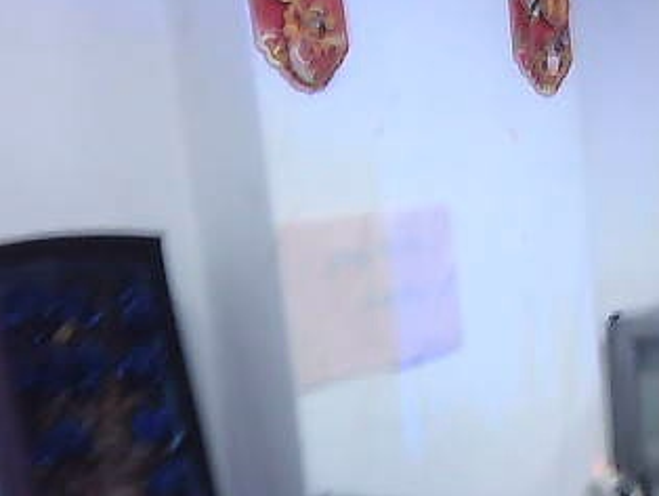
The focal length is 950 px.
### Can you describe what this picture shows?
It shows a pale wall or surface with a faint pink and purple rectangle, two red and gold pointed shapes at the top, a dark panel with blue patches at the left, and part of a dark-framed object at the right.

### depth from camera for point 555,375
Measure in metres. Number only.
1.44

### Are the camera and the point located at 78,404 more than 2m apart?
no

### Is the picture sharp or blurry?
The picture is blurry, with soft edges and little fine detail.

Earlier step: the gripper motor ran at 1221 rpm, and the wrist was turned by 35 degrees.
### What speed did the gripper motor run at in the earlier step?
1221 rpm

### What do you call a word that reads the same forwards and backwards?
A palindrome

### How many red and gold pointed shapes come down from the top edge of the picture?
Two

